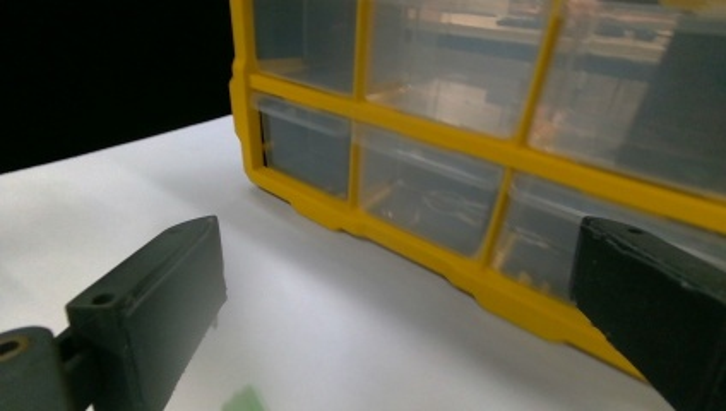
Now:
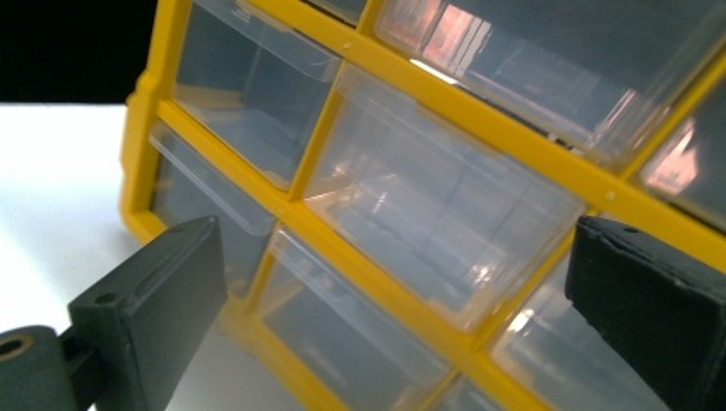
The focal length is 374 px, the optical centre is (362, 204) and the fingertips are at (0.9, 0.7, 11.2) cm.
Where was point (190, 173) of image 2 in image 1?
[285, 116]
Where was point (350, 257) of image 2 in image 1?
[410, 121]
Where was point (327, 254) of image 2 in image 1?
[393, 125]
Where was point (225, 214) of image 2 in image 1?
[315, 132]
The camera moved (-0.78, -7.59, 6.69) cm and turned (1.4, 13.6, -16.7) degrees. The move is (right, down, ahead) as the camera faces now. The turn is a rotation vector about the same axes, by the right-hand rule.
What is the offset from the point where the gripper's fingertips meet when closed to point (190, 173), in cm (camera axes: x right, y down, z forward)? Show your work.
In image 1: (285, 116)
Lens distortion: small
Corrected for the turn = (285, 116) rotated by (-1.4, -13.6, 16.7) degrees = (218, 86)
Shift in y = 86 - 173 = -87 px
Pixels from centre = 86 - 204 = -118 px
Depth = (focal length * move down - pixels from centre * move ahead) / shift = (374 * (-7.59) - (-118) * 6.69) / (-87) = (-2838.66 - (-789.42)) / (-87) = -2049.24 / (-87) = 23.6 cm
Right of the camera = (x - centre x) * depth / focal length = (190 - 362) * 23.6 / 374 = -10.9 cm
Down from the camera = (y - centre y) * depth / focal length = (173 - 204) * 23.6 / 374 = -2.0 cm
Offset = (right, down, depth) - fingertips = (-10.9, -2.0, 23.6) - (0.9, 0.7, 11.2) = (-11.8, -2.7, 12.4) cm
If I closed now, would that point be between the fingertips? no
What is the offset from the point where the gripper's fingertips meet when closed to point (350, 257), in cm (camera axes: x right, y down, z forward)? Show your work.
In image 1: (410, 121)
Lens distortion: small
Corrected for the turn = (410, 121) rotated by (-1.4, -13.6, 16.7) degrees = (342, 135)
Shift in y = 135 - 257 = -122 px
Pixels from centre = 135 - 204 = -69 px
Depth = (focal length * move down - pixels from centre * move ahead) / shift = (374 * (-7.59) - (-69) * 6.69) / (-122) = (-2838.66 - (-461.61)) / (-122) = -2377.05 / (-122) = 19.5 cm
Right of the camera = (x - centre x) * depth / focal length = (350 - 362) * 19.5 / 374 = -0.6 cm
Down from the camera = (y - centre y) * depth / focal length = (257 - 204) * 19.5 / 374 = 2.8 cm
Offset = (right, down, depth) - fingertips = (-0.6, 2.8, 19.5) - (0.9, 0.7, 11.2) = (-1.5, 2.1, 8.3) cm
If I closed now, would that point be between the fingertips? no
